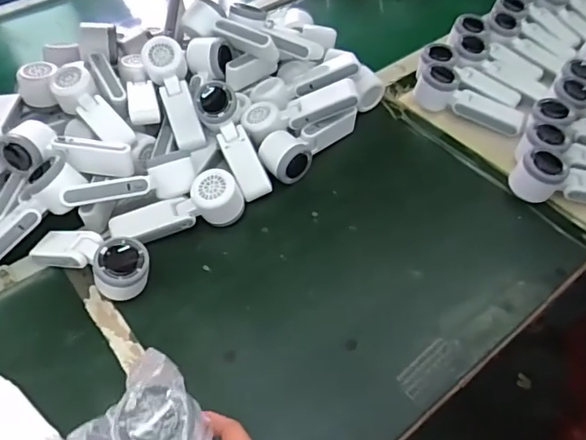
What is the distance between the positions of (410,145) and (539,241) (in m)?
0.226

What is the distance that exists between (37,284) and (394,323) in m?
0.417

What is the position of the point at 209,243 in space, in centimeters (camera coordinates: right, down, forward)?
(-10.5, 3.0, 64.1)

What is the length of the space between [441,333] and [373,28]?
78.5 centimetres

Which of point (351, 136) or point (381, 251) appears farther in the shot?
point (351, 136)

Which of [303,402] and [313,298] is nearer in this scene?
[303,402]

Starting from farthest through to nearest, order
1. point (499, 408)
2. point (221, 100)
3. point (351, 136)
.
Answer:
point (499, 408)
point (351, 136)
point (221, 100)

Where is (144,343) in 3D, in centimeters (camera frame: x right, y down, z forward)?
(-16.1, 13.4, 55.4)

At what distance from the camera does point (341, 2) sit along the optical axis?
3.635 feet

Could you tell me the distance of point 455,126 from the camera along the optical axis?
0.813 meters

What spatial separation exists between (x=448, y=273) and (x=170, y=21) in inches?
22.36

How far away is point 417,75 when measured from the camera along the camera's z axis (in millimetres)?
840

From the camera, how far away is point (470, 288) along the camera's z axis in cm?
58.6

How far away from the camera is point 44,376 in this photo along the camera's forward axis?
1.736 ft

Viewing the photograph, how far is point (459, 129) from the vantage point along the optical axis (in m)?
0.807

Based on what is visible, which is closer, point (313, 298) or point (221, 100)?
point (313, 298)

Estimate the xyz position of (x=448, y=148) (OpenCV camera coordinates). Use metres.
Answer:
(0.228, -0.105, 0.745)

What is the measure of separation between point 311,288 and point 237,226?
0.440 feet

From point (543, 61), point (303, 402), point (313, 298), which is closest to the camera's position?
point (303, 402)

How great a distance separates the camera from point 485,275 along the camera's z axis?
59.5cm

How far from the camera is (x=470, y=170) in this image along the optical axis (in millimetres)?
712

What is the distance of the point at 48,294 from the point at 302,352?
0.303 m

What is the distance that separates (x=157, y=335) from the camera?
1.835ft
